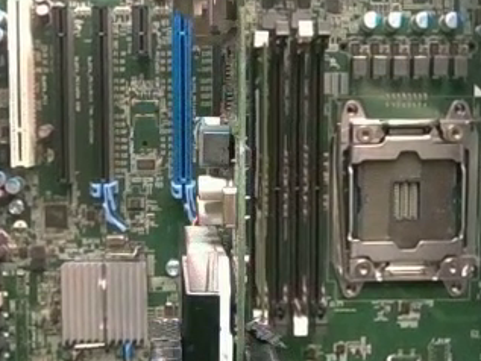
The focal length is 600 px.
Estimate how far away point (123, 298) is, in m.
0.311
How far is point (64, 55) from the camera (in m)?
0.306
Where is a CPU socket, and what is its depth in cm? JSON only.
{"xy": [404, 199], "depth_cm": 31.0}
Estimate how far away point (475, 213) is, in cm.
31.0
